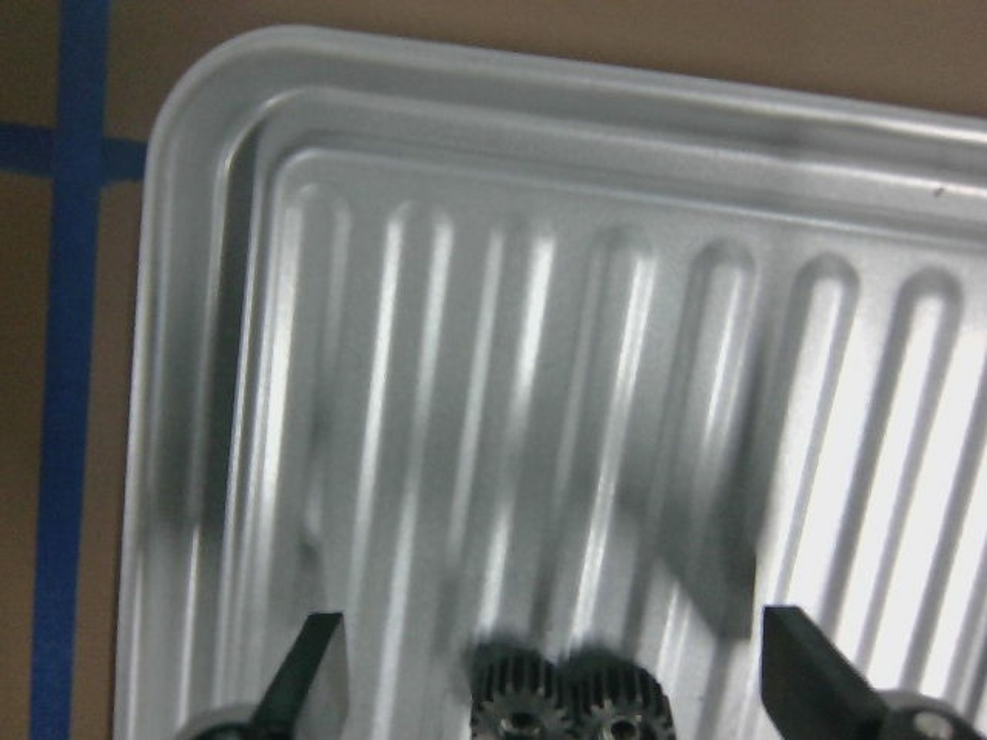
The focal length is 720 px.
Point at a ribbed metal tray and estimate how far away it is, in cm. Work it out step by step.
Pixel: (560, 355)
Edge pixels: (551, 60), (551, 655)
Span in the image = 655 - 60 = 595 px
True span: about 12.2 cm
Distance = focal length * true span / span in the image = 720 * 12.2 / 595 = 14.8 cm
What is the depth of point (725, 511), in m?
0.15
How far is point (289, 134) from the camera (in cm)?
14.1
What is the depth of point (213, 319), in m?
0.15
